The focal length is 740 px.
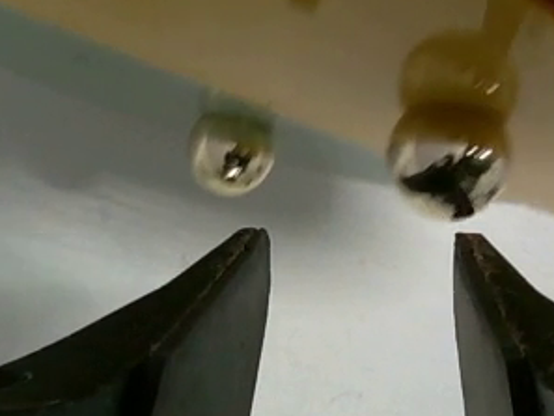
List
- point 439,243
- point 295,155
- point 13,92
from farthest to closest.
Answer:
point 439,243 → point 295,155 → point 13,92

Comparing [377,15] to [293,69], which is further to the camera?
[293,69]

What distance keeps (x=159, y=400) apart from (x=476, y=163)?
69mm

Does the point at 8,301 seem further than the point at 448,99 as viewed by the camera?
Yes

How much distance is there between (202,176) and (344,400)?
5.58 inches

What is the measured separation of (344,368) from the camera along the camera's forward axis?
0.30 m

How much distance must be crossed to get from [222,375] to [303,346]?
17.1 cm

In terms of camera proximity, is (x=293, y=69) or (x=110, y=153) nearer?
(x=293, y=69)

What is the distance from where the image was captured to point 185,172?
0.838ft

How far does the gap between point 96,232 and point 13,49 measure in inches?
2.34

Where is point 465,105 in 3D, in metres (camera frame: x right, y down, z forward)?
(0.033, -0.018, 0.126)

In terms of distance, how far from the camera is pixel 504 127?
13.0cm

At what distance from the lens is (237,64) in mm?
134

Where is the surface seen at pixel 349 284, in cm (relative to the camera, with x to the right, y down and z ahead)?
(3.0, 3.1, 29.8)

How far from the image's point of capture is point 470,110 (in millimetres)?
126

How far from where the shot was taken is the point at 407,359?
318 mm

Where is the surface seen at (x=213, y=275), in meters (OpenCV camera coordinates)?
(-0.010, 0.010, 0.119)

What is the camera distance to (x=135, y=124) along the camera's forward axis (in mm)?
245

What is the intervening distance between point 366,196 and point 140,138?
10.0 centimetres

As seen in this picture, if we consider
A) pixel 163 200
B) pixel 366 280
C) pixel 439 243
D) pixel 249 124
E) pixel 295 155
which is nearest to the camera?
pixel 249 124

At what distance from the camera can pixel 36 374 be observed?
8.1 cm

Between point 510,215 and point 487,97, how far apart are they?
250 mm

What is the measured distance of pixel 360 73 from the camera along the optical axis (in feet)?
0.41
